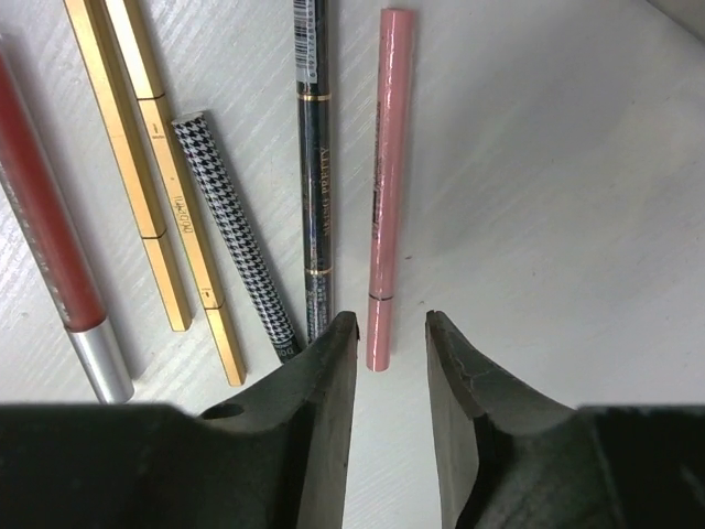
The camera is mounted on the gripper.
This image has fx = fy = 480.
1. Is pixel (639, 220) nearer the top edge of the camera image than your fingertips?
Yes.
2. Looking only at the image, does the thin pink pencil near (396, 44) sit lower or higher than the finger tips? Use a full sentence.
The thin pink pencil near (396, 44) is higher in the image.
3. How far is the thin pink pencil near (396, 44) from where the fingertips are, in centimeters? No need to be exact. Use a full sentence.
Right now, the thin pink pencil near (396, 44) is 8cm from the gripper tips.
